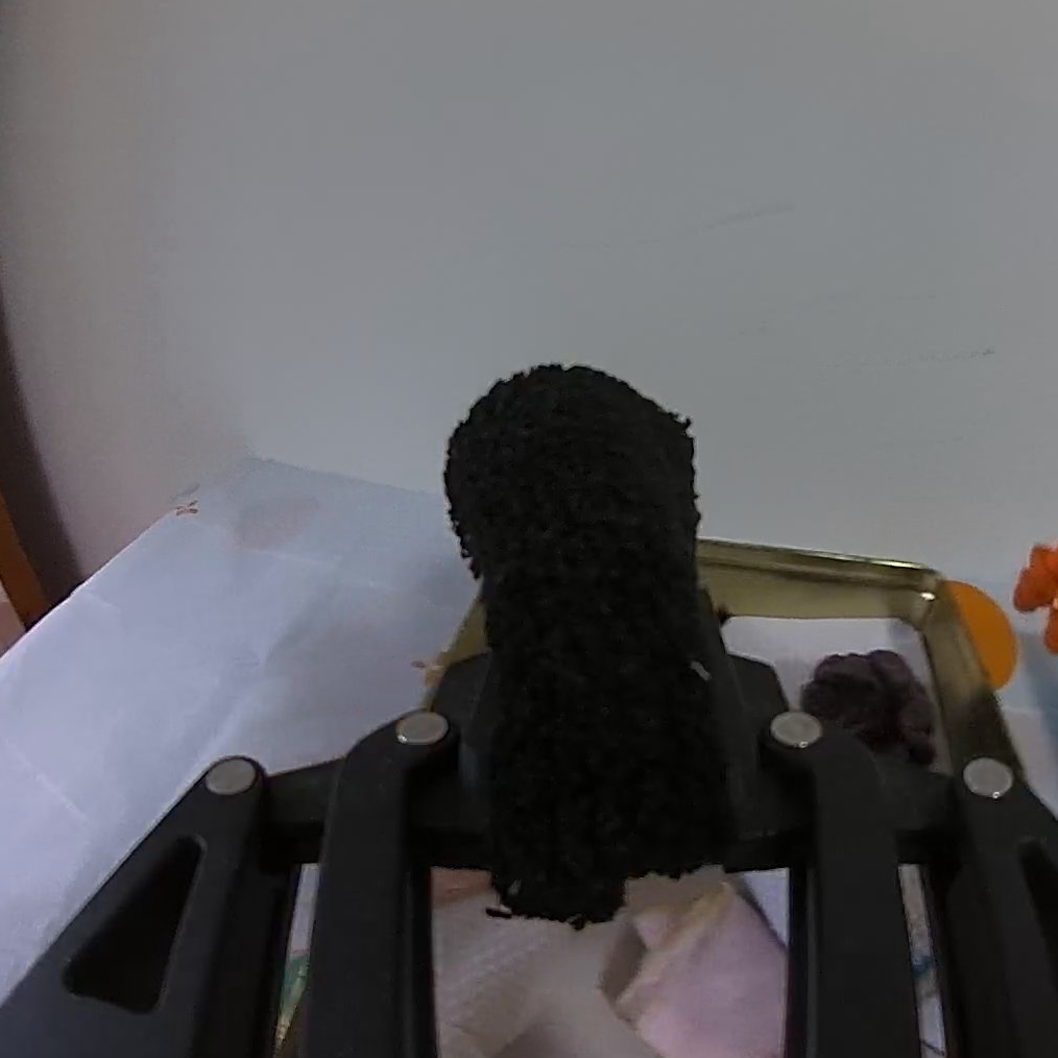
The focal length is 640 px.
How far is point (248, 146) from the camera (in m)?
0.293
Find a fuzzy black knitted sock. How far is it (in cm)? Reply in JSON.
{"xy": [572, 481], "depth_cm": 9.2}
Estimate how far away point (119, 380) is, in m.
0.392
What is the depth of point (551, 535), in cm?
8.5
